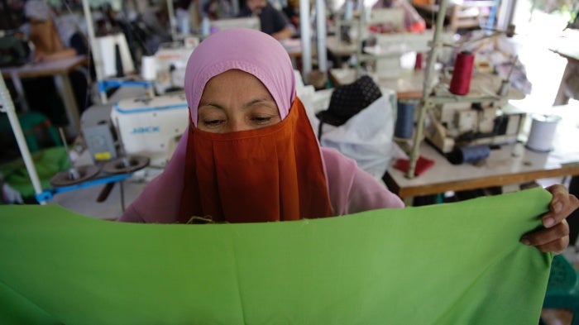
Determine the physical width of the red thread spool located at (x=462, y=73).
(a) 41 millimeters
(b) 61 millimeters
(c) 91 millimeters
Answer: b
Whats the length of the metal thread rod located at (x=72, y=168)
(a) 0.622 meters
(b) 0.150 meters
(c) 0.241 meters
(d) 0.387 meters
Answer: b
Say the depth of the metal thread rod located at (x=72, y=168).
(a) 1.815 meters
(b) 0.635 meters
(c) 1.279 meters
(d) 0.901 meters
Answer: c
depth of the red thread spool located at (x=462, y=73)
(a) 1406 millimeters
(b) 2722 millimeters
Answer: a
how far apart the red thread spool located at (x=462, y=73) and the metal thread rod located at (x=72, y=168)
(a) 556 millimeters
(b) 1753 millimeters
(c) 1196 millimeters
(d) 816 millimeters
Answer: c
